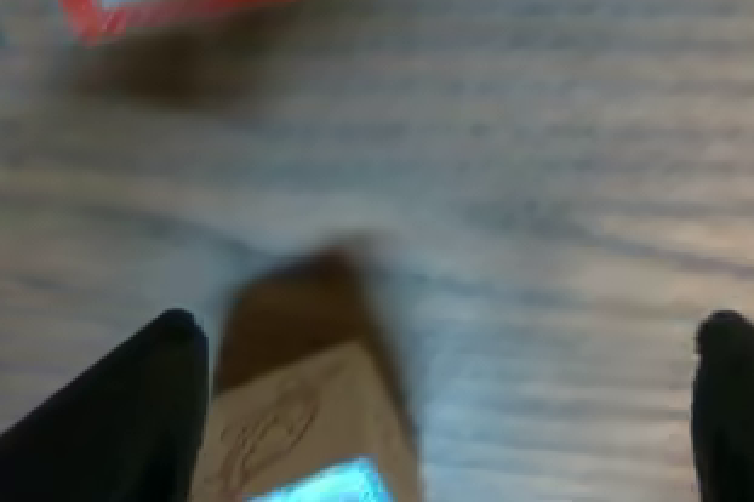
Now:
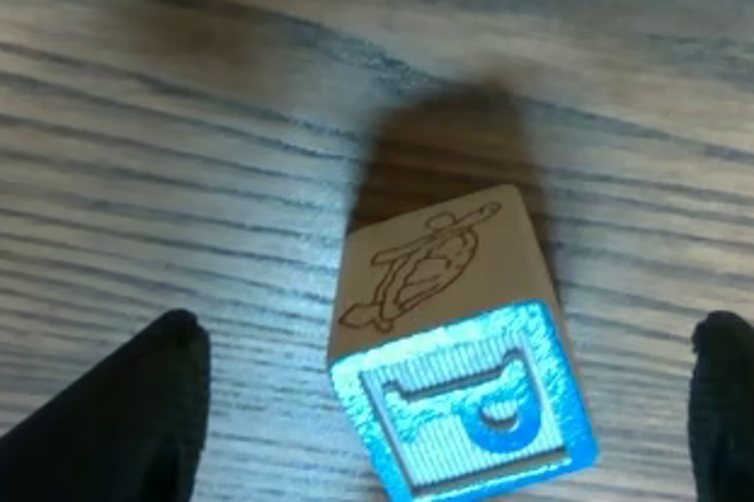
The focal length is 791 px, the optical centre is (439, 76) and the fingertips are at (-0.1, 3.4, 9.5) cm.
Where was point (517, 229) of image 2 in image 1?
[355, 387]
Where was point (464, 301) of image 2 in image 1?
[300, 465]
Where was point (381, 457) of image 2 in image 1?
out of view
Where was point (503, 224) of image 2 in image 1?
[343, 384]
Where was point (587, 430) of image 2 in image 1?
out of view
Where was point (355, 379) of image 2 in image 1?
out of view
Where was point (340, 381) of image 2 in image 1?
out of view
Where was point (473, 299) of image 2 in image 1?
[308, 464]
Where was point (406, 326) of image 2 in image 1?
[249, 493]
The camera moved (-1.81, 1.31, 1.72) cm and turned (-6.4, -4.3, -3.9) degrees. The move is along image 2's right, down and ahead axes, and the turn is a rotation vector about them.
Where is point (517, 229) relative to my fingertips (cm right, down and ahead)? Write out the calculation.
Same point in image 1: (355, 387)
Lens distortion: small
Without the rotation = (355, 387) rotated by (6.4, 4.3, 3.9) degrees = (399, 283)
Parallax in x = 399 - 517 = -118 px
Pixels from centre = 399 - 439 = -40 px
Depth = (focal length * move right - pixels from centre * move ahead) / parallax = (791 * (-1.81) - (-40) * 1.72) / (-118) = (-1431.71 - (-68.8)) / (-118) = -1362.91 / (-118) = 11.6 cm
Right of the camera = (x - centre x) * depth / focal length = (517 - 439) * 11.6 / 791 = 1.1 cm
Down from the camera = (y - centre y) * depth / focal length = (229 - 76) * 11.6 / 791 = 2.2 cm
From the fingertips = (right, down, depth) - fingertips = (1.1, 2.2, 11.6) - (-0.1, 3.4, 9.5) = (1.2, -1.2, 2.1) cm
Would closing now pinch that exact spot? no
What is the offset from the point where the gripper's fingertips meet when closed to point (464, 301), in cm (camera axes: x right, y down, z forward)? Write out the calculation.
Same point in image 1: (300, 465)
Lens distortion: small
Without the rotation = (300, 465) rotated by (6.4, 4.3, 3.9) degrees = (344, 349)
Parallax in x = 344 - 464 = -120 px
Pixels from centre = 344 - 439 = -95 px
Depth = (focal length * move right - pixels from centre * move ahead) / parallax = (791 * (-1.81) - (-95) * 1.72) / (-120) = (-1431.71 - (-163.4)) / (-120) = -1268.31 / (-120) = 10.6 cm
Right of the camera = (x - centre x) * depth / focal length = (464 - 439) * 10.6 / 791 = 0.3 cm
Down from the camera = (y - centre y) * depth / focal length = (301 - 76) * 10.6 / 791 = 3.0 cm
From the fingertips = (right, down, depth) - fingertips = (0.3, 3.0, 10.6) - (-0.1, 3.4, 9.5) = (0.4, -0.4, 1.1) cm
Would closing now pinch that exact spot? maybe
